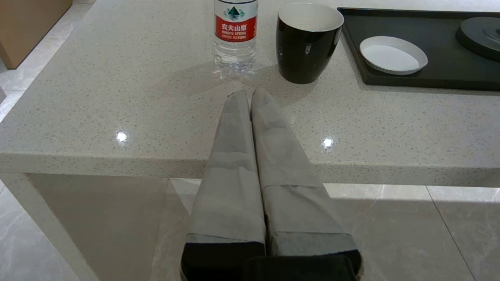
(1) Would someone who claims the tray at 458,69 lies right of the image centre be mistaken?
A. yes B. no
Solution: B.
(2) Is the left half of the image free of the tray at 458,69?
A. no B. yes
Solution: B.
